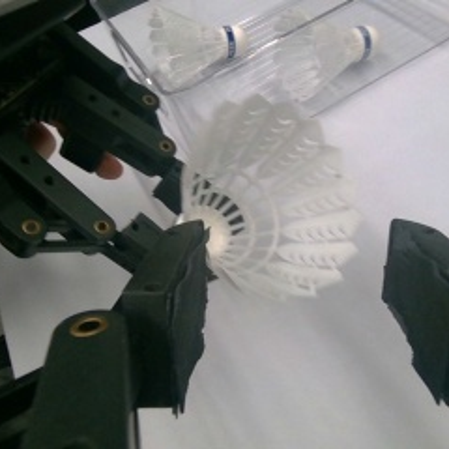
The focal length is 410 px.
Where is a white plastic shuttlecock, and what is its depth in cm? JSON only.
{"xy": [193, 45], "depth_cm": 34.3}
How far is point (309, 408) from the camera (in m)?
0.200
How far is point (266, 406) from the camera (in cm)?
20.4
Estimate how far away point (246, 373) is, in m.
0.214
